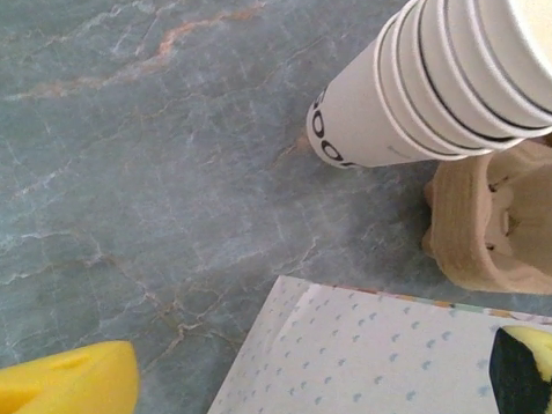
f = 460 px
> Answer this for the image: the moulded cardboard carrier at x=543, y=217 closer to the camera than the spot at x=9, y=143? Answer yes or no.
No.
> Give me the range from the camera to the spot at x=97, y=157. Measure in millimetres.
278 millimetres.
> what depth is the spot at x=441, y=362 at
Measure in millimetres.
144 millimetres.
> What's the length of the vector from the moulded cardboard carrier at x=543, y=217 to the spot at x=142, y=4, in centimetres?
32.2 centimetres.
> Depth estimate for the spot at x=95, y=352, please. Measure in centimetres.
8.7 centimetres.
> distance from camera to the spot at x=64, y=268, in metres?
0.267 metres.
